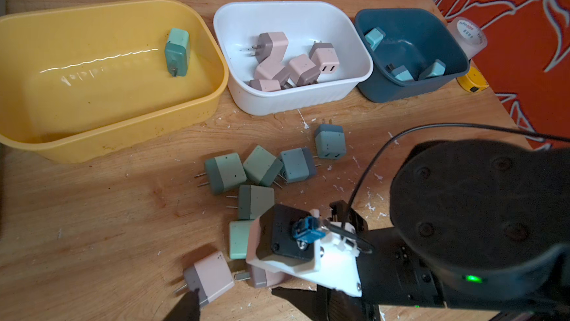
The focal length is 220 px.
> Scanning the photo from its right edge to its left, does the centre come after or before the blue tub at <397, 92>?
after
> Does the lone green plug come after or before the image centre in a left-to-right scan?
before
